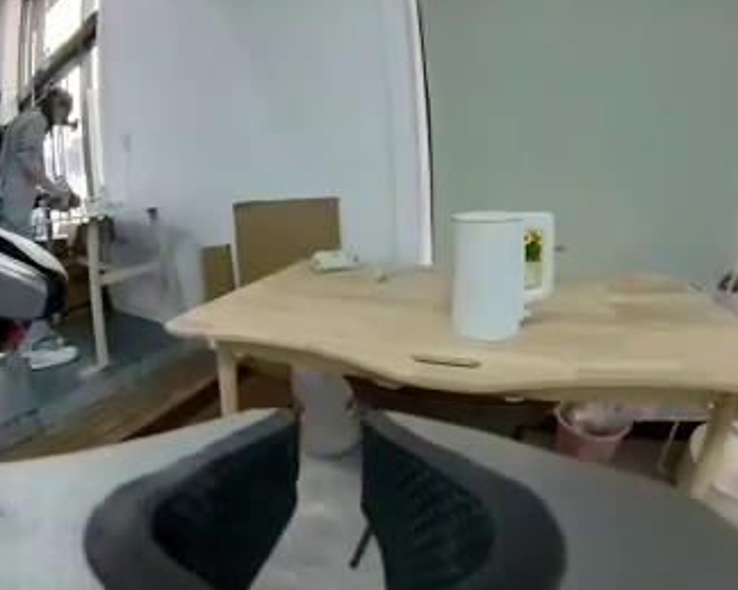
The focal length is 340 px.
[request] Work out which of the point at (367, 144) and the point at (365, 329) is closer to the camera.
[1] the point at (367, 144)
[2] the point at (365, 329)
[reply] 2
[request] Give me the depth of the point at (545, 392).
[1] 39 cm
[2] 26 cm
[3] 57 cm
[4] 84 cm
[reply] 3
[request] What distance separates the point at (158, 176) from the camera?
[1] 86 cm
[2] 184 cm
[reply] 2
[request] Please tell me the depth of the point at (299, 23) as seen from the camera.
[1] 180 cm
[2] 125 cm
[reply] 2
